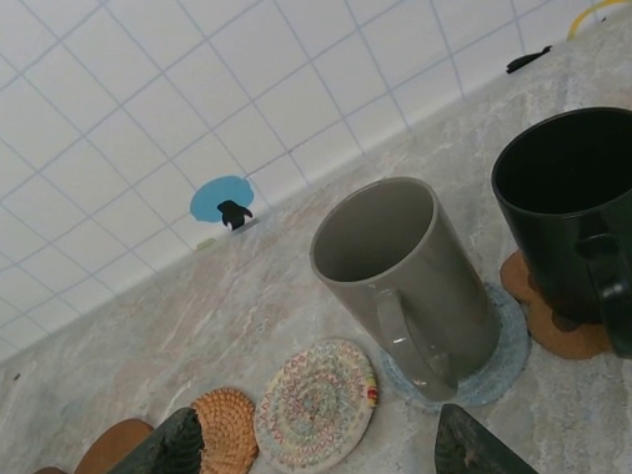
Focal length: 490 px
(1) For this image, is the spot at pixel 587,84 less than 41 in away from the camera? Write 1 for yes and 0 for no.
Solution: 1
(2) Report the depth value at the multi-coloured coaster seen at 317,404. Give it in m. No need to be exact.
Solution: Close to 0.36 m.
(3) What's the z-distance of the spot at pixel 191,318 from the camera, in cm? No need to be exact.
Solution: Roughly 54 cm from the viewpoint.
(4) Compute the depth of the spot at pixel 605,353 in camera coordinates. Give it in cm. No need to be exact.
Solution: 28 cm or so.
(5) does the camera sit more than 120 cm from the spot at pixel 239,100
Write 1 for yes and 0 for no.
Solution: 0
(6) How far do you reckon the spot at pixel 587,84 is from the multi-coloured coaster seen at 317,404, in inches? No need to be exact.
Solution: Roughly 14 in in a straight line.
